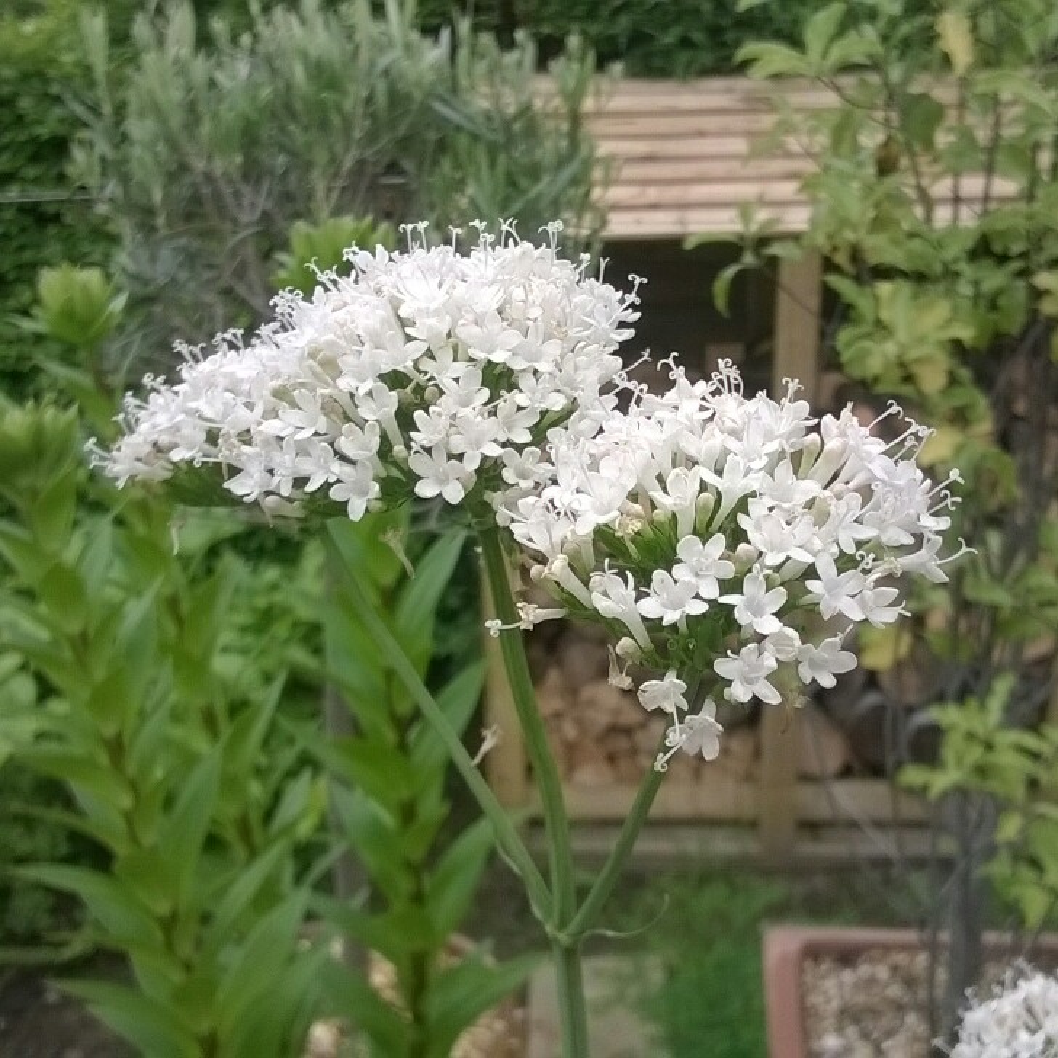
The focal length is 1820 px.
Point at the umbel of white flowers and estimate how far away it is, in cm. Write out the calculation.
Position in the image: (561, 462)
Opposite edges: (189, 352), (945, 579)
Apparent span = √((945 - 189)² + (579 - 352)²) = 789 px
Actual span ≈ 8.9 cm
Distance = focal length × actual span / apparent span = 1820 × 8.9 / 789 = 20.5 cm
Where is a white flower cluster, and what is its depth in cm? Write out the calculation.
Position in the image: (393, 381)
Opposite edges: (101, 459), (637, 316)
Apparent span = √((637 - 101)² + (459 - 316)²) = 555 px
Actual span ≈ 6.4 cm
Distance = focal length × actual span / apparent span = 1820 × 6.4 / 555 = 21.0 cm
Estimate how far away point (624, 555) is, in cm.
20.0
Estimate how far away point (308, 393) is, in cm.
20.8
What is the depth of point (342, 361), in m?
0.21
